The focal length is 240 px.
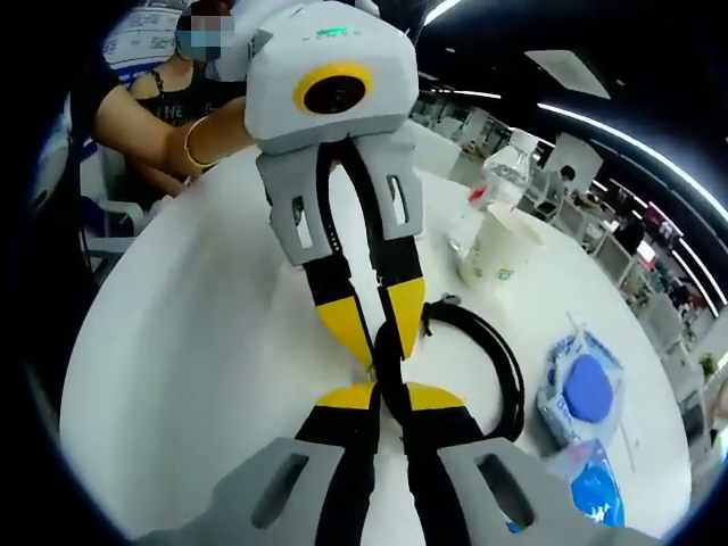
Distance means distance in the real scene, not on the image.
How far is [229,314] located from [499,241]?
24.2 centimetres

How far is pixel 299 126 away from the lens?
0.268ft

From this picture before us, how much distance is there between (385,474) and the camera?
104mm

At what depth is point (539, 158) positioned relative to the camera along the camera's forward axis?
4092 millimetres

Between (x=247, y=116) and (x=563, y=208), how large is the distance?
11.590 feet

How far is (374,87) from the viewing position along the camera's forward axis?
73 millimetres

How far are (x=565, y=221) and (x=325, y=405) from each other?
346.2 cm

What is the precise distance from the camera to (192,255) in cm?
16.5

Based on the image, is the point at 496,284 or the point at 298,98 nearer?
the point at 298,98

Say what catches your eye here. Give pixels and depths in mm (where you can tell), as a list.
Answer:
- paper cup (496,262): 228 mm
- black cable coil (491,364)
- white table (193,341): 118 mm

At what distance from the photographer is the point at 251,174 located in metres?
0.303

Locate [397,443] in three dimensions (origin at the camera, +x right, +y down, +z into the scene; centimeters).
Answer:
(0.5, 10.1, 12.2)

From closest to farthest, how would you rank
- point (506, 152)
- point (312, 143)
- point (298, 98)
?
point (298, 98), point (312, 143), point (506, 152)

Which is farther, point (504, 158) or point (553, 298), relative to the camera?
point (553, 298)

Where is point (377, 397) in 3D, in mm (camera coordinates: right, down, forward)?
(-5, 54, 99)

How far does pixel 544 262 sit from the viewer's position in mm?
428

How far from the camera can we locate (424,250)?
0.290 meters

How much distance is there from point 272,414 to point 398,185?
149 millimetres
